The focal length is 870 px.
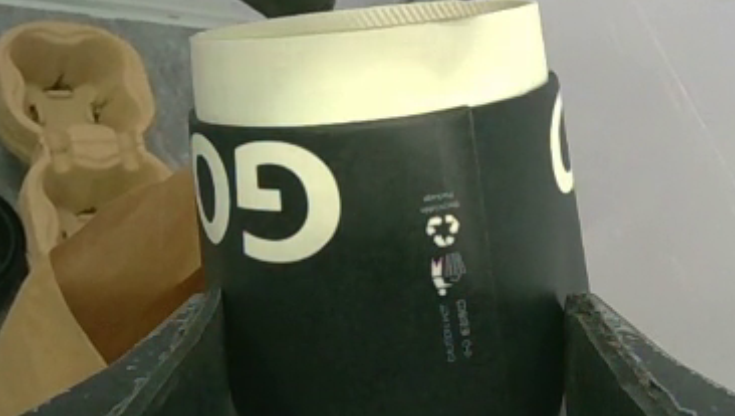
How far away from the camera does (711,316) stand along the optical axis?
703mm

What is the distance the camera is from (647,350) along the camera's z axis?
11.1cm

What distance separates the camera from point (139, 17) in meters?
0.800

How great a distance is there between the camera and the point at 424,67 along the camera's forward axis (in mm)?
122

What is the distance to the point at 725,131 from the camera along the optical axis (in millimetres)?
690

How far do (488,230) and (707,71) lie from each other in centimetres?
64.5

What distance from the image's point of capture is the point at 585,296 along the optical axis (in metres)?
0.138

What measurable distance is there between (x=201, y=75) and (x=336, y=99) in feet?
0.089

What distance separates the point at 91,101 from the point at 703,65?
48.9 cm

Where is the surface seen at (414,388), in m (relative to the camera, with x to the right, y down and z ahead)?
(0.007, 0.026, 0.124)

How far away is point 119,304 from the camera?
34.6 cm

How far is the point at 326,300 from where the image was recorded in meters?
0.125

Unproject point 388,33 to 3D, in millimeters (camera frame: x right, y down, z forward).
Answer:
(3, -24, 121)

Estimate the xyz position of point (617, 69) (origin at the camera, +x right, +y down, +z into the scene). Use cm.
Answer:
(22.8, -12.6, 78.0)

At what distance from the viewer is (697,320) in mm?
715

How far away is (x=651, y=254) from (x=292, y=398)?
26.62 inches

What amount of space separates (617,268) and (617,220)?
4.4 cm
